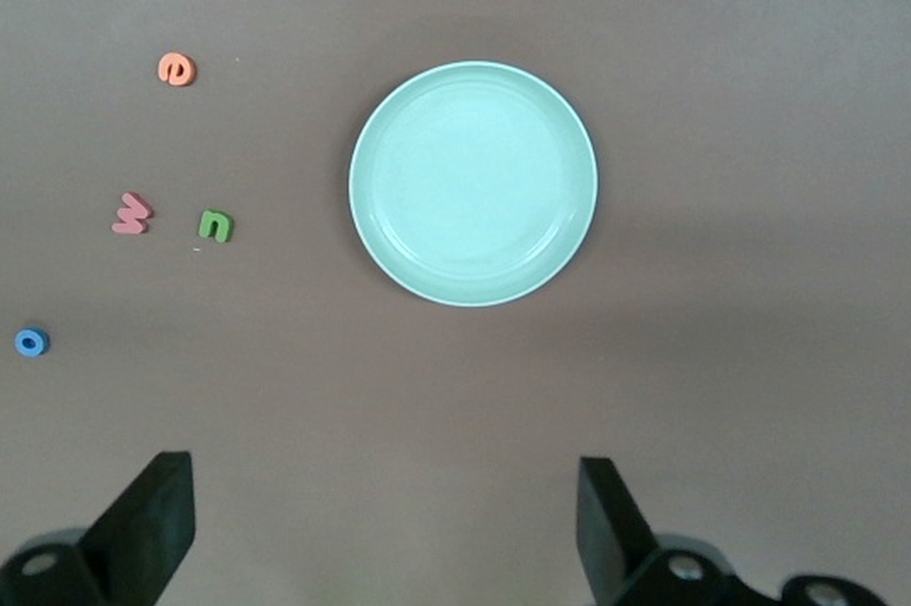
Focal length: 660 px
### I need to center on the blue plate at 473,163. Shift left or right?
right

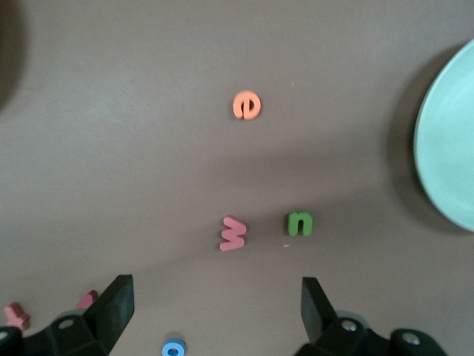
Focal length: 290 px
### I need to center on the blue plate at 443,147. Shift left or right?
right

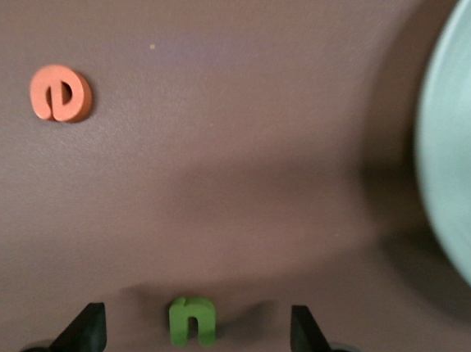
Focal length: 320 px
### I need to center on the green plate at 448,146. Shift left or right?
right

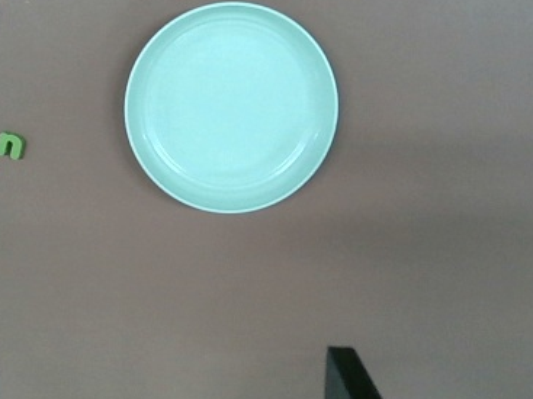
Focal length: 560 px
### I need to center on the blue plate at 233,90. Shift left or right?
right

